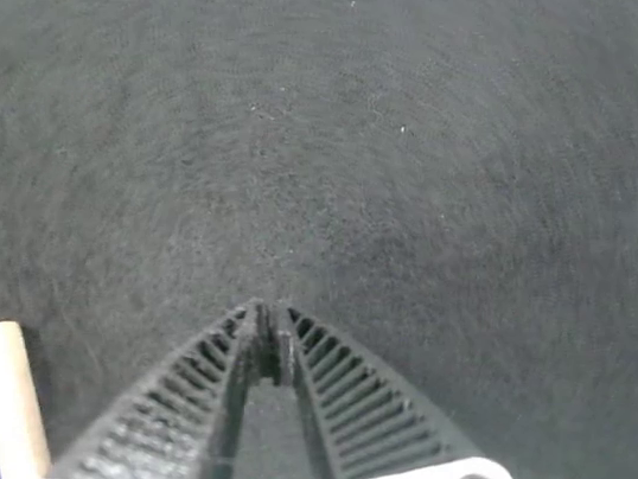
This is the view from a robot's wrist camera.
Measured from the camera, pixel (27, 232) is 6.8 inches away.
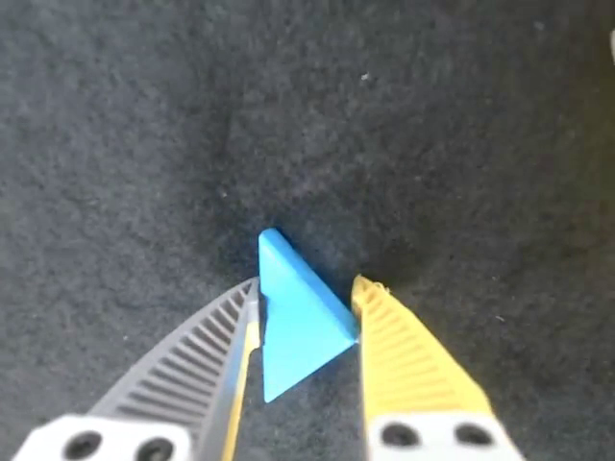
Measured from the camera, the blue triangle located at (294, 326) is 4.2 inches away.
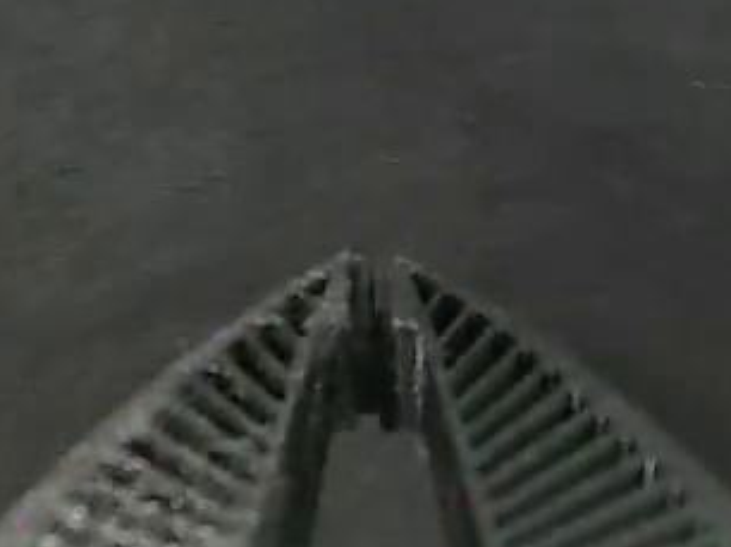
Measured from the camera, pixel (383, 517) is 6.5 inches away.
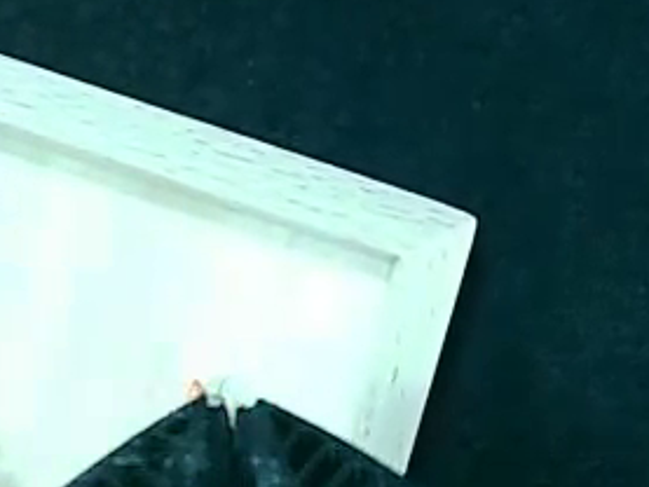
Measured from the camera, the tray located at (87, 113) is 6.7 inches away.
